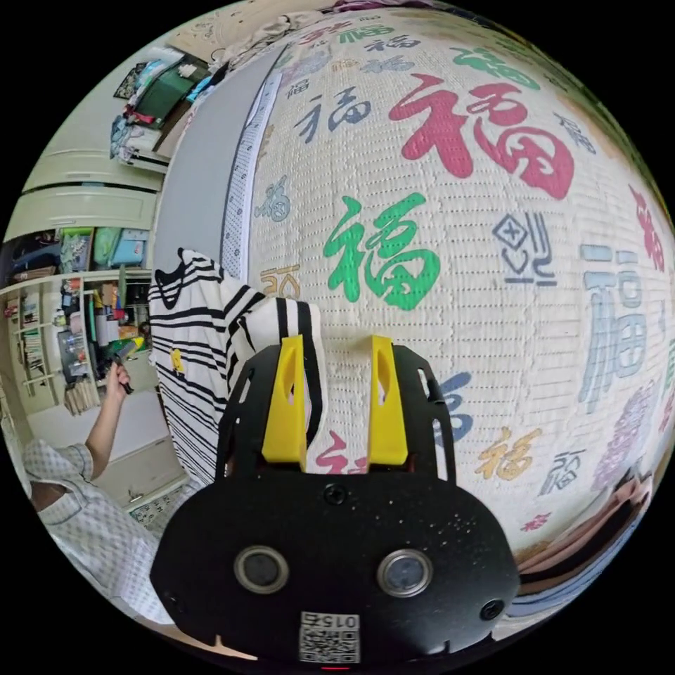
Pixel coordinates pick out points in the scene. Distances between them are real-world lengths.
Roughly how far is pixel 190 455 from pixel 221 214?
76.5 centimetres

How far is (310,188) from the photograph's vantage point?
0.199 metres

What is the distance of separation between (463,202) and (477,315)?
108mm

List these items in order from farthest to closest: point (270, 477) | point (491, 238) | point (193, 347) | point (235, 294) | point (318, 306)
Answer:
point (193, 347), point (235, 294), point (318, 306), point (491, 238), point (270, 477)

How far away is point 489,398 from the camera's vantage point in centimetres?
15.6

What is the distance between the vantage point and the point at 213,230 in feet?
0.928

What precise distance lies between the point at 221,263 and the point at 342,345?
0.824ft

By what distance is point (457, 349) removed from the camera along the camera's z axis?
0.164 meters

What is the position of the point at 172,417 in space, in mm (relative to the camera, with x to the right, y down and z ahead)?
(-609, 263, 539)

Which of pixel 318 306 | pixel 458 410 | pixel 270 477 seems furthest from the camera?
pixel 318 306

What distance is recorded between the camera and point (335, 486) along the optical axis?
0.047 m

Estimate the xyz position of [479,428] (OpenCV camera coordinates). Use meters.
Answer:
(0.143, 0.086, 0.163)

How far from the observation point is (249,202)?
0.803ft

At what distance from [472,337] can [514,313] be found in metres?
0.047

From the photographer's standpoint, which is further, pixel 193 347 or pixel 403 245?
pixel 193 347

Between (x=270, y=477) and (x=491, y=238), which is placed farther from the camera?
(x=491, y=238)

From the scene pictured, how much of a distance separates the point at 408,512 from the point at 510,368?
176 millimetres

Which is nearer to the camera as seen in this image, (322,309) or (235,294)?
(322,309)

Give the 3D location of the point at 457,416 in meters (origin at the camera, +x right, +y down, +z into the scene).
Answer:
(0.118, 0.072, 0.172)

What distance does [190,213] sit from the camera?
12.44 inches

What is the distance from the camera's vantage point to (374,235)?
7.03 inches

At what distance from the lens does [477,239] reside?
0.456ft

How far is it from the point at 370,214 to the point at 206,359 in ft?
1.213
